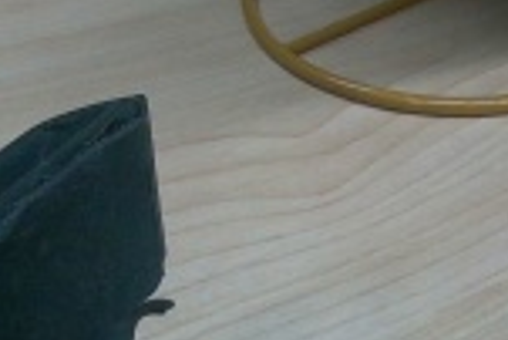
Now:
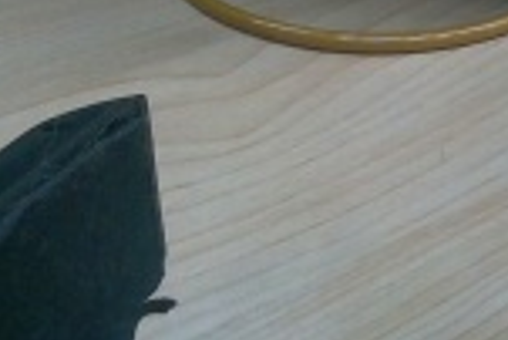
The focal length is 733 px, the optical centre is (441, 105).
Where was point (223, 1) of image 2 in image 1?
[309, 62]
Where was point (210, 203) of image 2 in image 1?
[299, 255]
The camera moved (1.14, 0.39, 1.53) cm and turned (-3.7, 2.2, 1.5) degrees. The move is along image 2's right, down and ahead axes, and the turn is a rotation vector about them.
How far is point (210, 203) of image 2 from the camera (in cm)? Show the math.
Match in image 1: (299, 255)
Lens distortion: small
With the camera's turn undone = (299, 255) rotated by (3.7, -2.2, -1.5) degrees = (275, 211)
Shift in x = 275 - 210 = 65 px
Pixels from centre = 275 - 441 = -166 px
Depth = (focal length * move right - pixels from centre * move ahead) / shift = (733 * 1.14 - (-166) * 1.53) / 65 = (835.62 - (-253.98)) / 65 = 1089.6 / 65 = 16.8 cm
